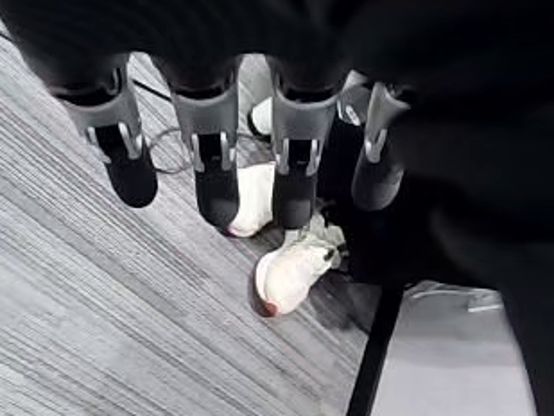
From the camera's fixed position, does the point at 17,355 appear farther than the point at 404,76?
Yes

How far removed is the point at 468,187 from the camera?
6.6cm

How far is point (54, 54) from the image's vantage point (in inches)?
3.79

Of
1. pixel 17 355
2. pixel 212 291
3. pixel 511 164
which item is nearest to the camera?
pixel 511 164

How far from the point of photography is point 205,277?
80.3cm

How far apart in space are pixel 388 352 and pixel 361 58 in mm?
974

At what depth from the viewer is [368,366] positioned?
988 mm

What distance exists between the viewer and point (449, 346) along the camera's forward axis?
918 millimetres

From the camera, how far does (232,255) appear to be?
84.5 cm

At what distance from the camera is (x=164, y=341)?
28.98 inches

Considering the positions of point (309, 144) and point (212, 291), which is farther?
point (212, 291)

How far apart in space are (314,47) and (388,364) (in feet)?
3.10

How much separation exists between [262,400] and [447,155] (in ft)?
2.71

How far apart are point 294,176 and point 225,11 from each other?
0.09 m

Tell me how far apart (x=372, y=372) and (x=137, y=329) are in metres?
0.46

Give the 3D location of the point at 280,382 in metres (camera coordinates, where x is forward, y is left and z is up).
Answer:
(0.865, -0.005, -0.280)

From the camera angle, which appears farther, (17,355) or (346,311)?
(346,311)

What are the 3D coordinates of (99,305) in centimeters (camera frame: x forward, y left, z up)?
(68.2, 22.2, -12.2)

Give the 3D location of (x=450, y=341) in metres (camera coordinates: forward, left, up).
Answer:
(0.924, -0.292, -0.226)

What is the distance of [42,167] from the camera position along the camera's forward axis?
2.215 feet

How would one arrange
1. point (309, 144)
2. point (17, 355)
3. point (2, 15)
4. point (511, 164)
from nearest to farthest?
point (511, 164) → point (2, 15) → point (309, 144) → point (17, 355)

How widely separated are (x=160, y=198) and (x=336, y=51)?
70.8cm

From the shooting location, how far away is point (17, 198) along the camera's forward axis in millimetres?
645
